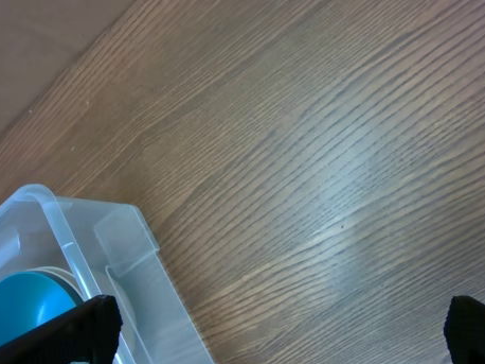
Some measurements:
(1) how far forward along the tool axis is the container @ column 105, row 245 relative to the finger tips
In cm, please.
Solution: Approximately 30.3 cm.
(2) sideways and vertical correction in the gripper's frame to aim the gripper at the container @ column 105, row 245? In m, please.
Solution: 0.227 m to the left, 0.181 m down.
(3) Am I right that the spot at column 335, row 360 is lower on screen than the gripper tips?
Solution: Yes.
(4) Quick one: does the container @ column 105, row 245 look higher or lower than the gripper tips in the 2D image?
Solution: Higher.
